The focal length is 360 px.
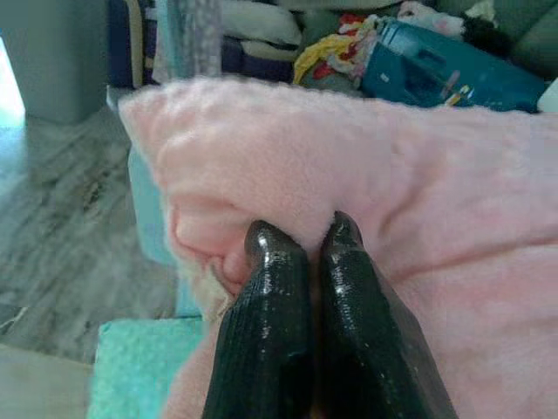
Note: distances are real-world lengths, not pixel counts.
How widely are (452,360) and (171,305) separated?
3.263 ft

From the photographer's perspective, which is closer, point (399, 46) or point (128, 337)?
point (128, 337)

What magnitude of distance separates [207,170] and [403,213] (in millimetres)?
66

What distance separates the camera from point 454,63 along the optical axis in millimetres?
1024

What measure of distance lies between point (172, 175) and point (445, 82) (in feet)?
3.650

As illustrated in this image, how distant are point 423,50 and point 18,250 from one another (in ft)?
4.462

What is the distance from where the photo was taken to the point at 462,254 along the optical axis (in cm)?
11.0

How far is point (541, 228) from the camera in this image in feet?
0.380

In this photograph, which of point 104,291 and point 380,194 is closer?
point 380,194

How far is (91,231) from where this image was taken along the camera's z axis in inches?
43.94

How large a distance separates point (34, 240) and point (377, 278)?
1236 millimetres

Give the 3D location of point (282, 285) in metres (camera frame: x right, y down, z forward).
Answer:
(0.000, 0.015, 0.066)

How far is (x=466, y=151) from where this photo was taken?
0.469ft

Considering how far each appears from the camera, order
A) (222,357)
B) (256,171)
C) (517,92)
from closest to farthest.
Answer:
(222,357) < (256,171) < (517,92)

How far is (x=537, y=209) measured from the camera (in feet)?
0.399

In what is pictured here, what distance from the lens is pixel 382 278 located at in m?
0.071

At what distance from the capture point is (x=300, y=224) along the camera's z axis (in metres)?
0.086

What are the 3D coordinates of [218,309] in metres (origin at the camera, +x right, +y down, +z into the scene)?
(-0.021, 0.032, 0.112)

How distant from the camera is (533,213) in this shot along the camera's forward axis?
0.120 meters

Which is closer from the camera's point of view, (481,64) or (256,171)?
(256,171)

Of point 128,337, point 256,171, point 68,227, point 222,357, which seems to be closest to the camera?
point 222,357

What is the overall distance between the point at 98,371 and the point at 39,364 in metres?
0.506

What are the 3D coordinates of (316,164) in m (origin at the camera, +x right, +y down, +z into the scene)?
(0.009, -0.011, 0.095)
